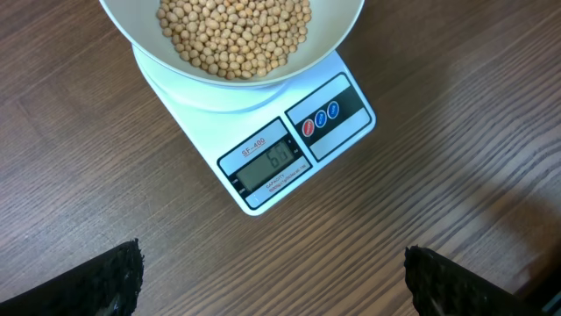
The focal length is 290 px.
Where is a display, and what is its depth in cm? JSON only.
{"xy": [277, 157], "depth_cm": 25.1}
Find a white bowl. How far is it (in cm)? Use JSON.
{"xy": [131, 13], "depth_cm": 18.0}
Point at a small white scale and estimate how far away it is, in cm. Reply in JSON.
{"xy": [296, 121], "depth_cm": 25.2}
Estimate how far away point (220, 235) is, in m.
0.26
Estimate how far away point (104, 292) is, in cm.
7.6
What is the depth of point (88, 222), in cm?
24.5
